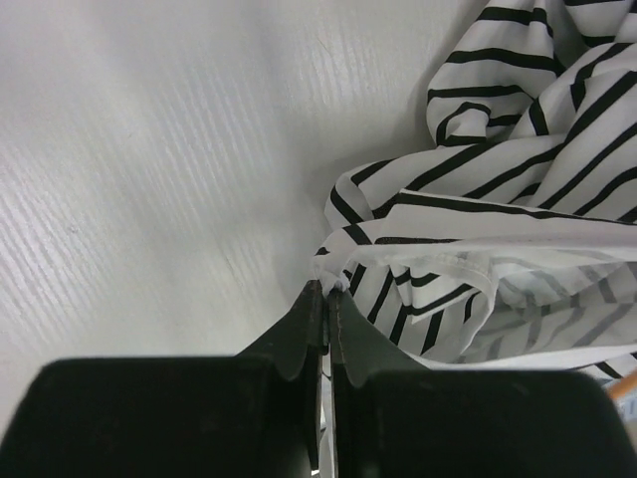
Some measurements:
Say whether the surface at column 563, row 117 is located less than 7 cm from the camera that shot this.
no

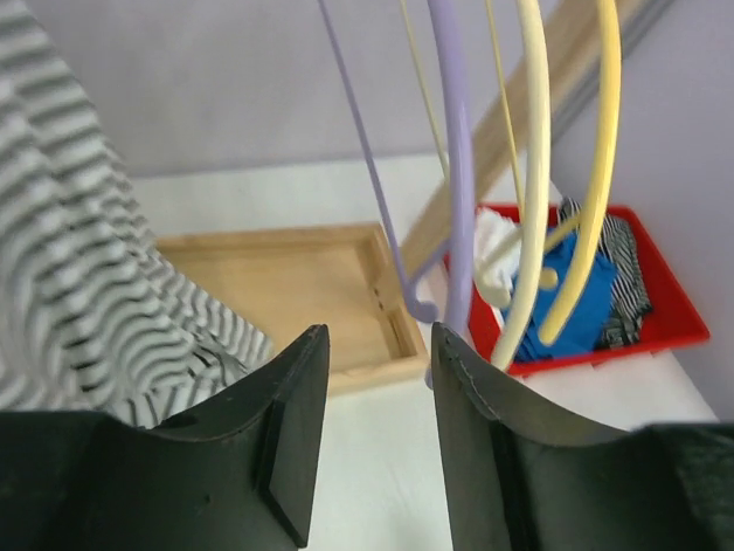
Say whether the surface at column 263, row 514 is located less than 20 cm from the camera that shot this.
yes

